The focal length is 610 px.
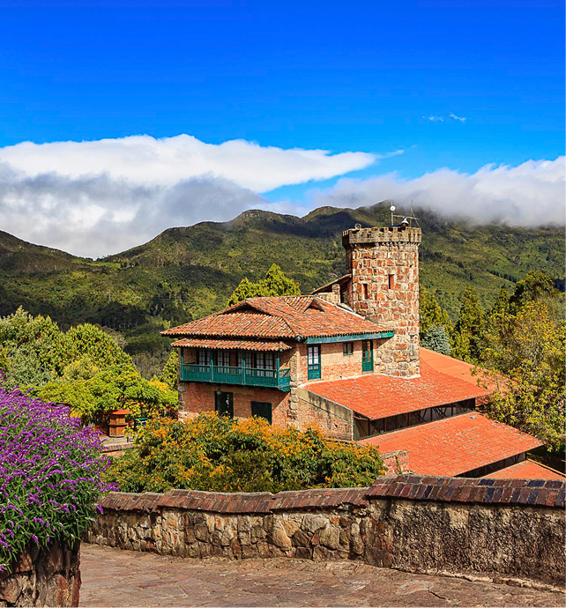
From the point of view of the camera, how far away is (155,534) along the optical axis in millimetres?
10109

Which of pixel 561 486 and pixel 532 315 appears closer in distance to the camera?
pixel 561 486

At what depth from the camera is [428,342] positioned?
4866cm

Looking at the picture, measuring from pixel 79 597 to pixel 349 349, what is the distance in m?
20.9

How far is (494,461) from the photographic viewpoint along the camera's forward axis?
73.4 ft

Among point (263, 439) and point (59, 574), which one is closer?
point (59, 574)

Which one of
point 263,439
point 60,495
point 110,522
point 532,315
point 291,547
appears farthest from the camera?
point 532,315

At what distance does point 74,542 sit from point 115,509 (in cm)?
486

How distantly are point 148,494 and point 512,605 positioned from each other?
631 centimetres

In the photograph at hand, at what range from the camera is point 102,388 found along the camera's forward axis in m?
33.8

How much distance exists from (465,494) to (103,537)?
723 cm

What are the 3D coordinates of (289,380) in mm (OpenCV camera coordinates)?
(265, 3062, 24375)

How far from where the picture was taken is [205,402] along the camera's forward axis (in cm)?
2761

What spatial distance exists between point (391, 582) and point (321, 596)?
90 cm

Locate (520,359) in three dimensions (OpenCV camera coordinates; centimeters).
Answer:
(1197, 282, 3059)

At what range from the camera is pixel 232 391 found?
26.5 m

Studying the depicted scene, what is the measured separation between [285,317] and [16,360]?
24.3 m

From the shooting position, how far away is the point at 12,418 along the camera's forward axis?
6.17 m

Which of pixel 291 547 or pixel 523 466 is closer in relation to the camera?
pixel 291 547

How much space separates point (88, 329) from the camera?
4894 centimetres

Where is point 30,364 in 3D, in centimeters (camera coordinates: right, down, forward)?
(-1777, 425, 4272)

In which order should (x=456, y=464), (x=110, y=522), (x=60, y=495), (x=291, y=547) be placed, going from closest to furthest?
(x=60, y=495) < (x=291, y=547) < (x=110, y=522) < (x=456, y=464)

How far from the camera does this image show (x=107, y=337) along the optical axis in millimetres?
50219
